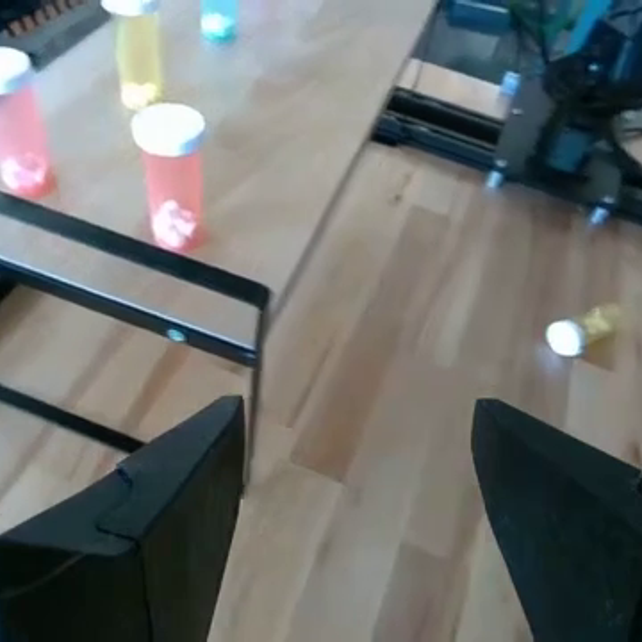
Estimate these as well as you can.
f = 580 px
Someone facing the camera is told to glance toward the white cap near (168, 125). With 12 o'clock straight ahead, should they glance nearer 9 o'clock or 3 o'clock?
3 o'clock.
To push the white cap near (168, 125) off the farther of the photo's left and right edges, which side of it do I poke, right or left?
Left.
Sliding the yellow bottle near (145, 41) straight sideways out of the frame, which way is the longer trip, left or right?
Right.
